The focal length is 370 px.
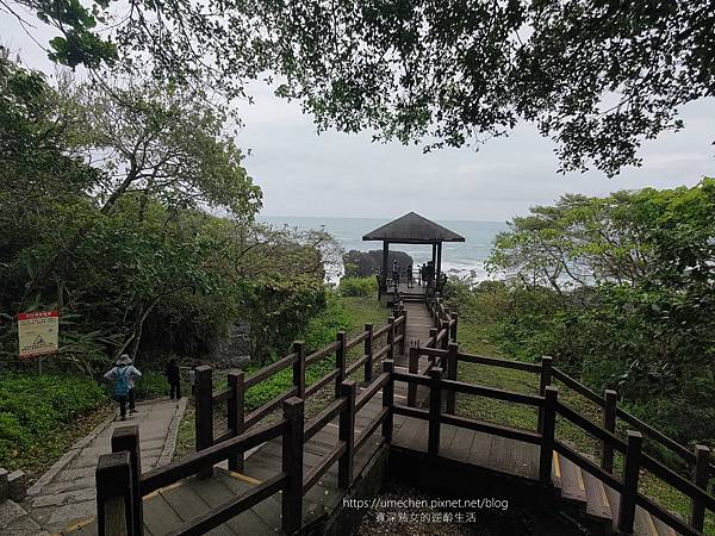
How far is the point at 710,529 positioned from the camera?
13.0ft

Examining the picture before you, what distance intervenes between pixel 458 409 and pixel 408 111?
4311mm

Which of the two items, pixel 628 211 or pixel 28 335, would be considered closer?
pixel 28 335

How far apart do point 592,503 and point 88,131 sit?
993 centimetres

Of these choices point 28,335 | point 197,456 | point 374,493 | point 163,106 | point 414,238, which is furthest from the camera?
point 414,238

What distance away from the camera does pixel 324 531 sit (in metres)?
2.72

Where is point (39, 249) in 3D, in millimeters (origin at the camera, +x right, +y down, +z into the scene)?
(-5634, -328, 6633)

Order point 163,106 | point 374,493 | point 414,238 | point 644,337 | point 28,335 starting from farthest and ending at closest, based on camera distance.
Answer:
point 414,238 > point 163,106 > point 28,335 > point 644,337 > point 374,493

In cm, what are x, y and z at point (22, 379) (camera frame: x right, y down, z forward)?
(-555, 184, 618)

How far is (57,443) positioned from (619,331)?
26.2 ft

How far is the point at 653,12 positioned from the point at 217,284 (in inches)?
292

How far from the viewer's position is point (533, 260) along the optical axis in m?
11.1

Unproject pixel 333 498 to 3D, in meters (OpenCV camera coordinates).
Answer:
(-0.20, 1.84, 2.99)

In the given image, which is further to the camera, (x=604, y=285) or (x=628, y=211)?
(x=628, y=211)

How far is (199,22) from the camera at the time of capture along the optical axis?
420cm

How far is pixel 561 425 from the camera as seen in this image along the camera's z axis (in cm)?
573

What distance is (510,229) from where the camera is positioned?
45.1 ft

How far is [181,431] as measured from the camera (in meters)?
5.61

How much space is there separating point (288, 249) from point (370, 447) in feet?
29.1

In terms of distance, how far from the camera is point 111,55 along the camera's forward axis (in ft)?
13.4

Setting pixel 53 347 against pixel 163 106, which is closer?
pixel 53 347

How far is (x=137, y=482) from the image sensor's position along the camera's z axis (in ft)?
5.22

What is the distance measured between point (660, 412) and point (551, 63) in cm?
524
